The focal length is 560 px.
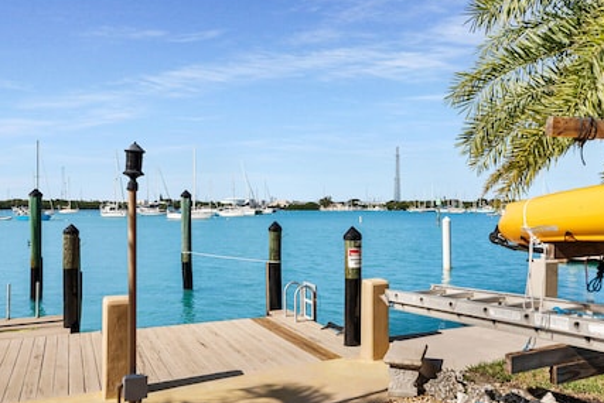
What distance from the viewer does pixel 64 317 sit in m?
12.5

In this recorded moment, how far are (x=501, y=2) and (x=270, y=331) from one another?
7365mm

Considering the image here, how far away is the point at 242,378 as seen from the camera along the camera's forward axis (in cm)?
799

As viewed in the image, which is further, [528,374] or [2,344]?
[2,344]

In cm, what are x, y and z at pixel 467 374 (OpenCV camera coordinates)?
(242, 252, 800)

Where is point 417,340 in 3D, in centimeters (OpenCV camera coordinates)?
(217, 258, 1026)

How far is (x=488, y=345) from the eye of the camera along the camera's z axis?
991 cm

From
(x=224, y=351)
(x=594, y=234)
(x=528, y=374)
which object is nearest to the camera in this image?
(x=594, y=234)

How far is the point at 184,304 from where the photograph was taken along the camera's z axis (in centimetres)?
2575

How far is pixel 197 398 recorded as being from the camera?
718 centimetres

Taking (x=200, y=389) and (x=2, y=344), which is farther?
(x=2, y=344)

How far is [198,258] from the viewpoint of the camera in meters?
49.1

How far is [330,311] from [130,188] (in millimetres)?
20067

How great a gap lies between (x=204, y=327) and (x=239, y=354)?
2.32 metres

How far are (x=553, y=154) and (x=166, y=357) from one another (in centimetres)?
731

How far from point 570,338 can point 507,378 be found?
4113 mm

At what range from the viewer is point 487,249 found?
192 feet

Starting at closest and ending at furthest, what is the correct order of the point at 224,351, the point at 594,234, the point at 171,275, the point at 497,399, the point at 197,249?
the point at 594,234
the point at 497,399
the point at 224,351
the point at 171,275
the point at 197,249

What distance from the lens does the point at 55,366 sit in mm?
8681

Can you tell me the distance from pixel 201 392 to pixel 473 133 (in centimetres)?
662

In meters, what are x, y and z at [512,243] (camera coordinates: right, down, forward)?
(2.39, 0.48, 6.19)

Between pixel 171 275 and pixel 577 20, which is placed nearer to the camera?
pixel 577 20

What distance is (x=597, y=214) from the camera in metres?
4.47
